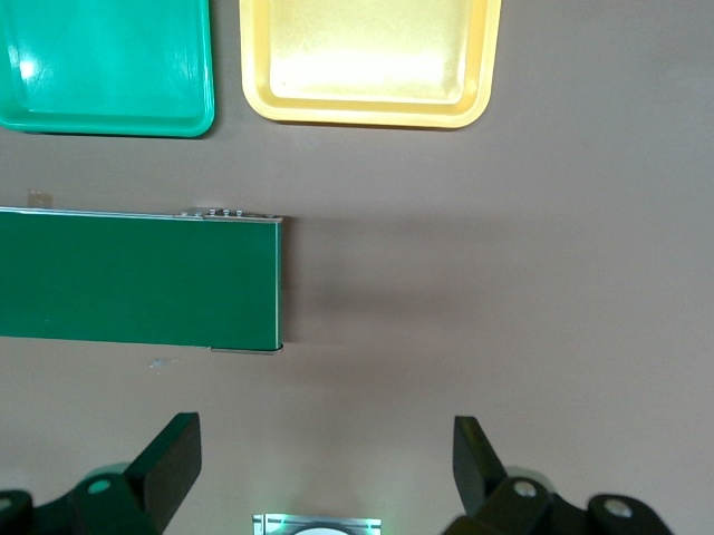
What's the straight-line gap from fingertip to the yellow tray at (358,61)? Roughly is fine.
424 mm
